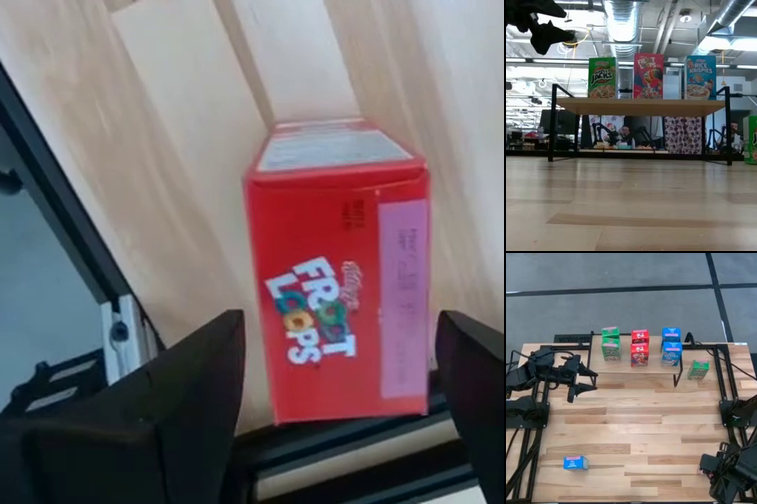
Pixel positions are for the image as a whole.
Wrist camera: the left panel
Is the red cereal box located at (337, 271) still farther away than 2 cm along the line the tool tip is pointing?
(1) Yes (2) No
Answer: (2) No
